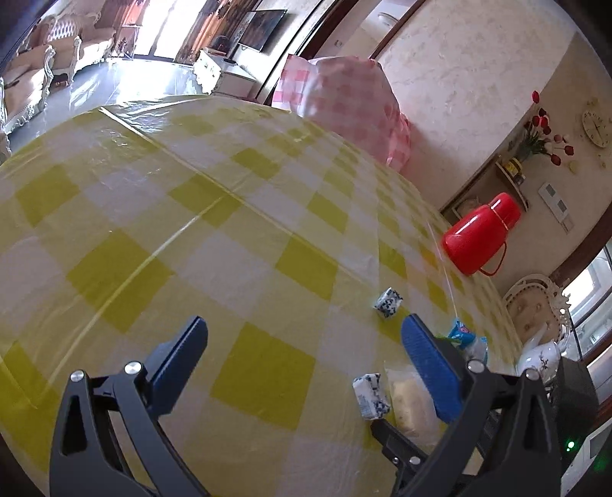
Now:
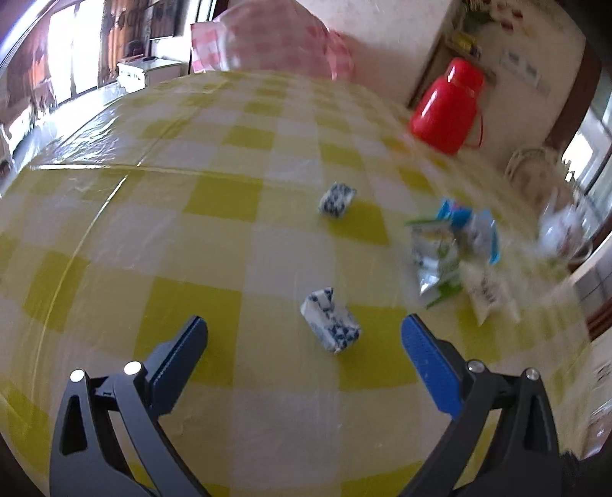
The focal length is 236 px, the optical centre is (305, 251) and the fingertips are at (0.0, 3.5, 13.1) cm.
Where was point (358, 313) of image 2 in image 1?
[390, 396]
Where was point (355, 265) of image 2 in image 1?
[391, 359]
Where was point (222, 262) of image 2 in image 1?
[304, 329]
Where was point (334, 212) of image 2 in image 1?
[385, 313]
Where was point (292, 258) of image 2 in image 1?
[353, 342]
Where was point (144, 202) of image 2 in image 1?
[238, 239]
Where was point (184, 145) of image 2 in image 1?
[275, 192]
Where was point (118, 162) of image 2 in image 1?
[212, 176]
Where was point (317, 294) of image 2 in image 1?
[370, 376]
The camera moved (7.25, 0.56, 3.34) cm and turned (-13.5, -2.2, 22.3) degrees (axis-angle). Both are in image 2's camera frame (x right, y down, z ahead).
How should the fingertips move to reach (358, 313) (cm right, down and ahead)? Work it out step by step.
In image 1: (390, 396)
Lens distortion: too large to triangulate
Depth by eye: about 14.7 cm
Right of the camera: about 3.5 cm
Down from the camera: about 4.1 cm
Offset = (right, down, depth) - fingertips = (3.5, 4.1, 14.7) - (0.0, 3.5, 13.1) = (3.5, 0.6, 1.6) cm
Between the fingers? maybe
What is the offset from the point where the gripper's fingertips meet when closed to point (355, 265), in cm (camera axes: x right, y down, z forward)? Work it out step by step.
In image 1: (391, 359)
Lens distortion: too large to triangulate
Depth by eye: about 17.1 cm
Right of the camera = (x - centre x) * depth / focal length = (355 - 305) * 17.1 / 236 = 3.6 cm
Down from the camera = (y - centre y) * depth / focal length = (265 - 251) * 17.1 / 236 = 1.0 cm
Offset = (right, down, depth) - fingertips = (3.6, 1.0, 17.1) - (0.0, 3.5, 13.1) = (3.6, -2.5, 4.0) cm
Between the fingers? no
